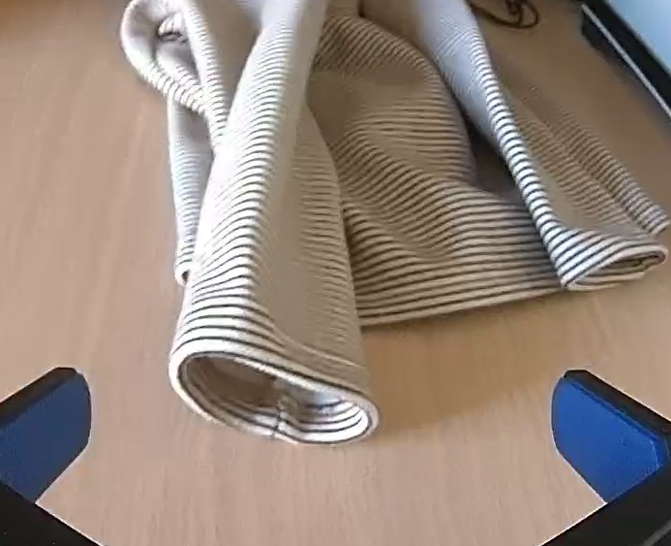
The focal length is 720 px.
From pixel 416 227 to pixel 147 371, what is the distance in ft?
0.429

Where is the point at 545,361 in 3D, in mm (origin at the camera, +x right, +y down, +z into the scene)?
(93, 40, 306)

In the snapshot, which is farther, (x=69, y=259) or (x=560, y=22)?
(x=560, y=22)

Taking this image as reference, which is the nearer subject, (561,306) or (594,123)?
(561,306)

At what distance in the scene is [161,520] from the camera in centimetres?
21.4

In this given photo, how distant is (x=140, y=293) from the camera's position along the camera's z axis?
0.275 m

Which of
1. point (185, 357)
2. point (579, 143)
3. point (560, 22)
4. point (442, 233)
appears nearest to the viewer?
point (185, 357)

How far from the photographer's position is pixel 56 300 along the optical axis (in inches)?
10.25

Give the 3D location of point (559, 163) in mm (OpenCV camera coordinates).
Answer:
(122, -58, 372)

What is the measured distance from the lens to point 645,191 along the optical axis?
424mm

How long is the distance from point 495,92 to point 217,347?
0.663ft

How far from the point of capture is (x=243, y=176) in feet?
0.804

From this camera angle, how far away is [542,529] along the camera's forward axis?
24.4 centimetres

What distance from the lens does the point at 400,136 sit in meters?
0.342

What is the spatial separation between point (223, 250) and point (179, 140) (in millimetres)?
126

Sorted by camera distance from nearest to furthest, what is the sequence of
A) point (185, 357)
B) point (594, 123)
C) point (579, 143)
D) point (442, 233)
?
1. point (185, 357)
2. point (442, 233)
3. point (579, 143)
4. point (594, 123)

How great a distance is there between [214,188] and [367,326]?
8.9cm

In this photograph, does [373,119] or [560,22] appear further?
[560,22]

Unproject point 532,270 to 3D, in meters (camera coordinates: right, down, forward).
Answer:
(0.087, 0.000, 0.310)

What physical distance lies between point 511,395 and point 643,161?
0.245 metres

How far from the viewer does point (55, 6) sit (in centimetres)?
41.9

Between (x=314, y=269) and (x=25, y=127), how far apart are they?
0.176 meters

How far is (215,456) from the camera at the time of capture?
0.235 meters
